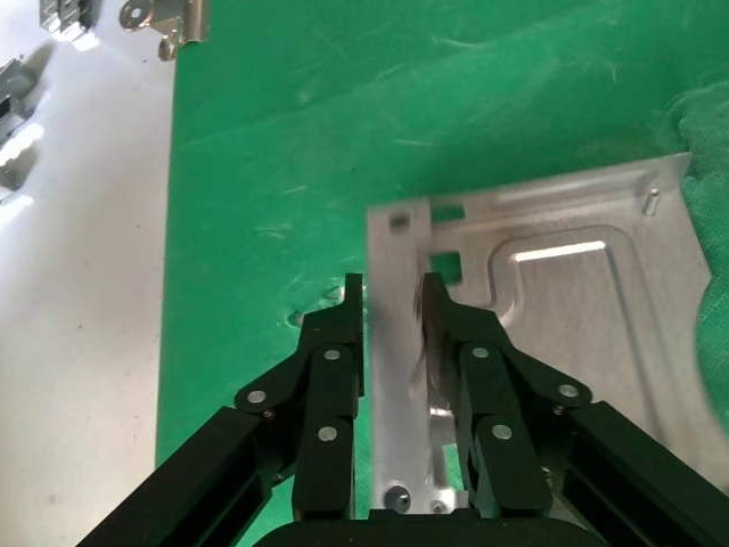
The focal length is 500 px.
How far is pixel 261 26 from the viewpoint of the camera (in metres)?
0.287

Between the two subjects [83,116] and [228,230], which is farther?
[83,116]

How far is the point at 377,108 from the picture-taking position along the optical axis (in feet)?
0.805

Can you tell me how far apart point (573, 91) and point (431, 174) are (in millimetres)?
68

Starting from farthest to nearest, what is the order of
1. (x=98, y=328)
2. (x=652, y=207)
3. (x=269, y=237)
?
(x=98, y=328), (x=269, y=237), (x=652, y=207)

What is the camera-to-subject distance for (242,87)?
0.280m

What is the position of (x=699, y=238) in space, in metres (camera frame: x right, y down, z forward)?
(0.122, -0.013, 0.180)

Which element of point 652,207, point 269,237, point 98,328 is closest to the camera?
point 652,207

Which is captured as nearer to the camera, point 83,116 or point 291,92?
point 291,92

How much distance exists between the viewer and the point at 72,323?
17.79 inches

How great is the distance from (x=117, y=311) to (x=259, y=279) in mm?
253

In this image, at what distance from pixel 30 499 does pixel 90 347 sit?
0.145 meters

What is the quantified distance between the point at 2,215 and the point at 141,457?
31.8cm

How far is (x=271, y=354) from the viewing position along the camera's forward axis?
233mm

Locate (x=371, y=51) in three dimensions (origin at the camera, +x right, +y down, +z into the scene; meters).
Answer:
(0.004, -0.114, 0.255)

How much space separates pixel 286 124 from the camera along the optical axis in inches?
10.36

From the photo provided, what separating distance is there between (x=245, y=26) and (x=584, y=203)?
0.218 meters

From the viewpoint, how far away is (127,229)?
17.70 inches

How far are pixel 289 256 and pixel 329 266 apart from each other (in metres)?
0.023

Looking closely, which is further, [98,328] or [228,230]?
[98,328]

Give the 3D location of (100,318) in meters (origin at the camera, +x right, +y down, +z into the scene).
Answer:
(-0.237, 0.041, 0.440)

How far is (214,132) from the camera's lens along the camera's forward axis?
0.278m

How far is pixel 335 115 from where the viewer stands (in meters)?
0.254
